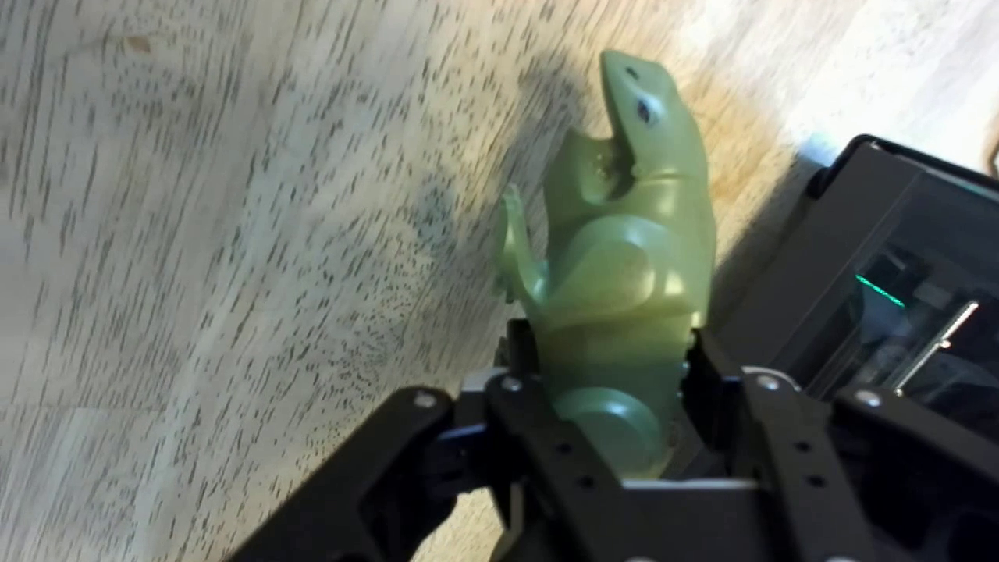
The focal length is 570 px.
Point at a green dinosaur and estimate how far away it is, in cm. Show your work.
Location: (612, 297)
Opposite edges: (498, 256), (712, 269)
Size in the image = √((712 − 498)² + (269 − 256)²) = 214 px
True size ≈ 5.2 cm
Distance from the camera = focal length × true size / size in the image = 570 × 5.2 / 214 = 13.9 cm
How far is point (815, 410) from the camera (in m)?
0.123
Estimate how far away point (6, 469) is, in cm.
16.0
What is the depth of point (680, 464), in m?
0.280
